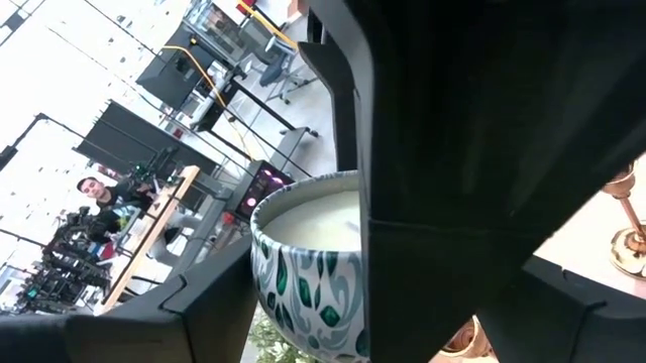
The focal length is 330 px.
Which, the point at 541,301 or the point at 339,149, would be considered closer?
the point at 541,301

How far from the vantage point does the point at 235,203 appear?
2585 millimetres

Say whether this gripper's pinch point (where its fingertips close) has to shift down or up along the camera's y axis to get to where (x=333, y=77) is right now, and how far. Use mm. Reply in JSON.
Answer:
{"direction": "up", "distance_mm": 58}

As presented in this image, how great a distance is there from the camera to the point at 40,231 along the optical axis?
9.446ft

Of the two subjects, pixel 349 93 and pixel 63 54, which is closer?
pixel 349 93

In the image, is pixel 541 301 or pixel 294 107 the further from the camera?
pixel 294 107

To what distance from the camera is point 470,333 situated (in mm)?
191

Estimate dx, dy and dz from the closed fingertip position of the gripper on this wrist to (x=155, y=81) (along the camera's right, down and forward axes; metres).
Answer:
(-1.354, -0.841, 2.460)

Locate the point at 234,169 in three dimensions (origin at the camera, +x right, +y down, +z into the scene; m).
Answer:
(-0.844, -0.138, 3.037)

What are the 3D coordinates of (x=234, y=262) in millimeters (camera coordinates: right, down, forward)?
(-23, 20, 82)

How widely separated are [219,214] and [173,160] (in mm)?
650

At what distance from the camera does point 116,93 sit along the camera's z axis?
3058 millimetres

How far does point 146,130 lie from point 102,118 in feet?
1.160

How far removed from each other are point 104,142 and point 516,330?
3367 mm

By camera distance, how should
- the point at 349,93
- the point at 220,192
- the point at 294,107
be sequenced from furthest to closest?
the point at 294,107, the point at 220,192, the point at 349,93

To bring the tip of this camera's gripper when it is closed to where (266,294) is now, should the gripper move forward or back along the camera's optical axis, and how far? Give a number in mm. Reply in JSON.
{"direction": "back", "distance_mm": 30}

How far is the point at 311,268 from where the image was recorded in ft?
0.230

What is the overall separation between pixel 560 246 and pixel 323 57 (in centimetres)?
41.9

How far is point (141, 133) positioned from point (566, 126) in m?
3.313

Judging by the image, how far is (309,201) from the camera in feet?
0.367

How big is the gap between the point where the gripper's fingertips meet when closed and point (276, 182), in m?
2.614

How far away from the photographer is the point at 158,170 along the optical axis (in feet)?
8.930

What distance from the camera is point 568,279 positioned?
69 mm

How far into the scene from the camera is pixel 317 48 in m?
0.117

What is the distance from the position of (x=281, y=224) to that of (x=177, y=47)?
2999mm

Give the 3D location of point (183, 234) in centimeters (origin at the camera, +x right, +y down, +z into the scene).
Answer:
(-129.6, 45.3, 296.4)

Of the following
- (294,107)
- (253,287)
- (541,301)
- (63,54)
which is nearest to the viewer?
(541,301)
